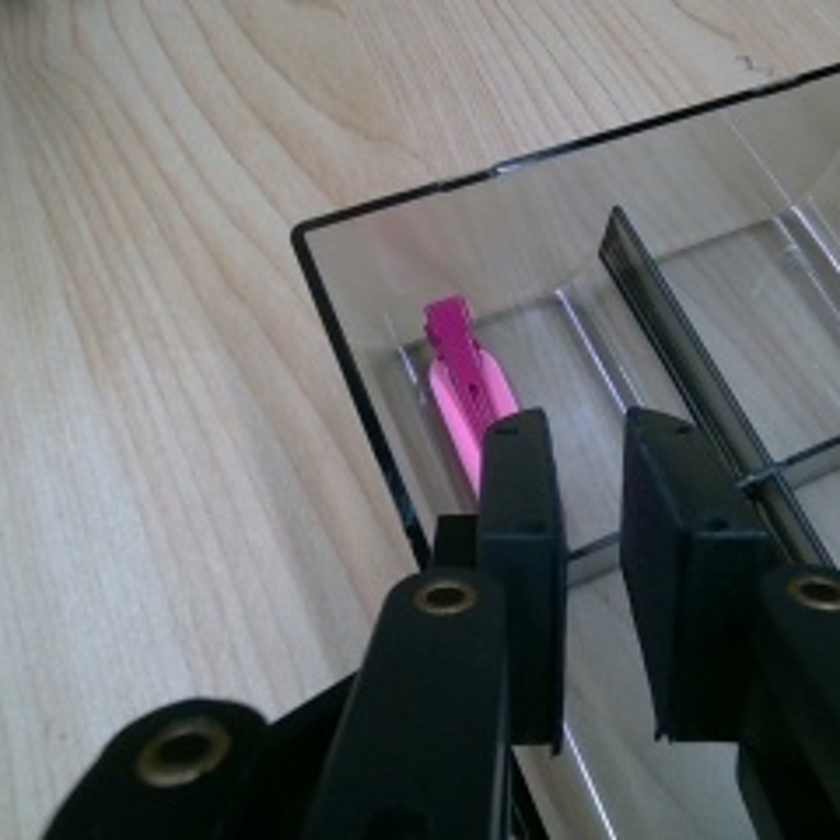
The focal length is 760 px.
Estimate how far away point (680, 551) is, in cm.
7.5
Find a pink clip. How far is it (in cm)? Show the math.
Position in the image: (467, 379)
Edges: (437, 405), (506, 378)
Span in pixels = sqrt((506 - 437)^2 + (405 - 378)^2) = 74 px
Real span: about 1.5 cm
Distance from the camera = focal length * real span / span in pixels = 760 * 1.5 / 74 = 15.4 cm
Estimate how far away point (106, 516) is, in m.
0.145
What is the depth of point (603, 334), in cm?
16.6
